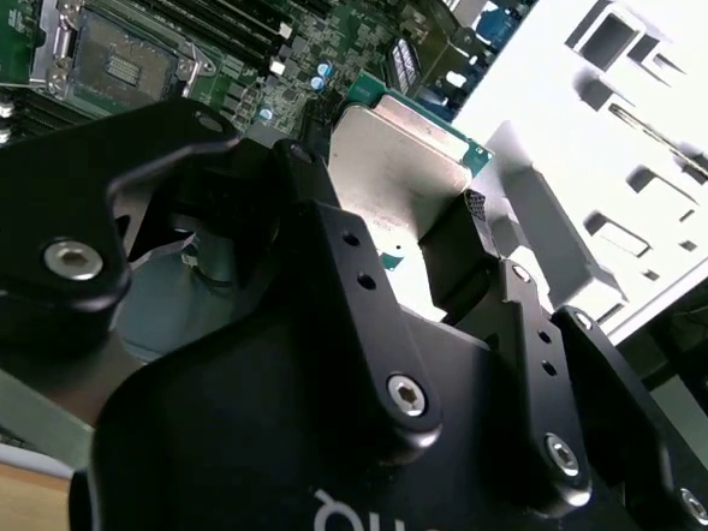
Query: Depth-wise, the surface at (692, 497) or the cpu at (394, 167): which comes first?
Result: surface at (692, 497)
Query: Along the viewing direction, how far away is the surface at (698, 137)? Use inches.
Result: 13.8
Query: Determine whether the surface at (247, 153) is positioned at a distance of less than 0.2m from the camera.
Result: yes
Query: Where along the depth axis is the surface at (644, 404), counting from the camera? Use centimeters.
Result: 10.5
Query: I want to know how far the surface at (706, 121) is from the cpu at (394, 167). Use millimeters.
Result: 323
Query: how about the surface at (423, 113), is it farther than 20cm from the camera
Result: no
